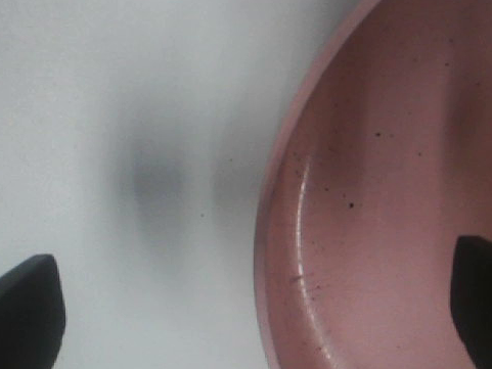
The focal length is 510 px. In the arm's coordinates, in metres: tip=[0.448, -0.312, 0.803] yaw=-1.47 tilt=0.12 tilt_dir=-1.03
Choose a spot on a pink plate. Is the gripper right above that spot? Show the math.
Pink plate: pixel (422, 120)
Where the gripper would land: (232, 210)
Offset right in the picture ≈ 0.056 m
Offset up in the picture ≈ 0.029 m
Picture right, in the arm's axes = (cos(yaw), sin(yaw)) = (cos(-1.47), sin(-1.47)) = (0.101, -0.995)
Picture up, in the arm's axes = (-sin(yaw), cos(yaw)) = (0.995, 0.101)
Move = offset right * picture right + offset up * picture up = 0.056 * (0.101, -0.995) + 0.029 * (0.995, 0.101) = (0.035, -0.053) m
Goal = tip + move = (0.448, -0.312) + (0.035, -0.053) = (0.483, -0.365) m
Length of the move = sqrt(0.035^2 + (-0.053)^2) = 0.064 m
Lined up (within 0.02 m)? 0.064 >= 0.02, so no
